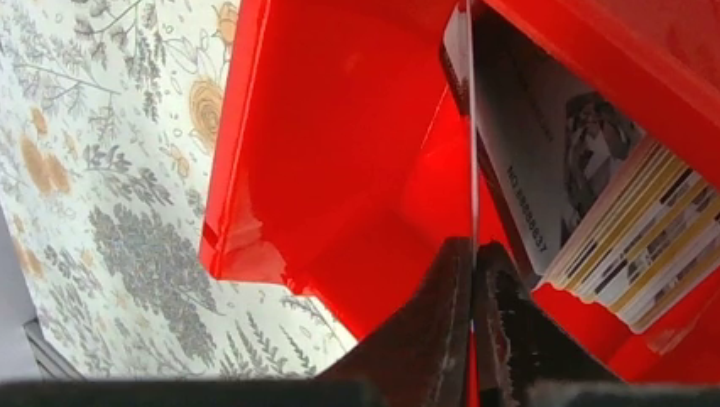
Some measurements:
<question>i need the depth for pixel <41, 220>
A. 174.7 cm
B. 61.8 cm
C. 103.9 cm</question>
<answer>B</answer>
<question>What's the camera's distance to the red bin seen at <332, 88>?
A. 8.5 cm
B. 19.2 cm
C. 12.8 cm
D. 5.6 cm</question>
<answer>B</answer>
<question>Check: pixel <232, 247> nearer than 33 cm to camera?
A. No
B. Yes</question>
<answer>B</answer>
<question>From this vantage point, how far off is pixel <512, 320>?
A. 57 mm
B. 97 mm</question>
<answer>B</answer>
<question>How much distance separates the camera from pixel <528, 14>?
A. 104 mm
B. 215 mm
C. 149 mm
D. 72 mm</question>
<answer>A</answer>
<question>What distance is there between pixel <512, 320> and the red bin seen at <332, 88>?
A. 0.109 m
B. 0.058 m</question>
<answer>A</answer>
